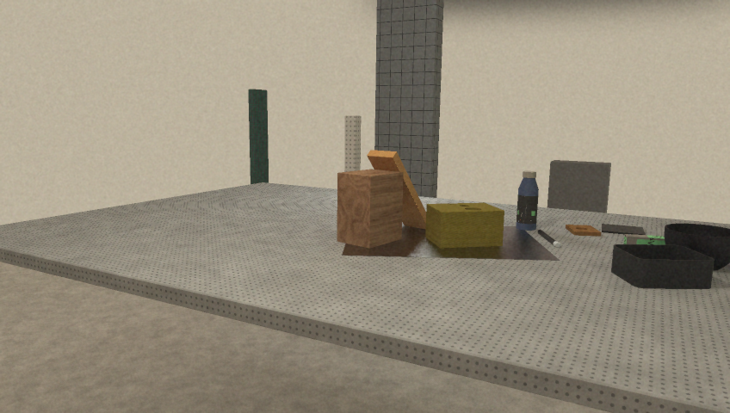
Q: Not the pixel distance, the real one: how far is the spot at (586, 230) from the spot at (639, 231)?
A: 130 millimeters
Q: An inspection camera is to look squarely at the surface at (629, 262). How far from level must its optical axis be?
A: 0°
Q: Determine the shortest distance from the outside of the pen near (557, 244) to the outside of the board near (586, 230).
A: 69 millimeters
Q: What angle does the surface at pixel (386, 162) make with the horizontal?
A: 51°
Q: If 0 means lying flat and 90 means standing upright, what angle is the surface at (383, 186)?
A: 90°
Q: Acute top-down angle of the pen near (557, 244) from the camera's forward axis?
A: 2°
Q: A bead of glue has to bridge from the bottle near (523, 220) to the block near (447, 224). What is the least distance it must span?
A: 118 millimeters
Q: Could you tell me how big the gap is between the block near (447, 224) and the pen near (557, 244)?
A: 102 millimeters
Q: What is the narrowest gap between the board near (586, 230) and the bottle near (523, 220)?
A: 71 millimeters
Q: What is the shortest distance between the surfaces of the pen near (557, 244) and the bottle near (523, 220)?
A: 17 millimeters
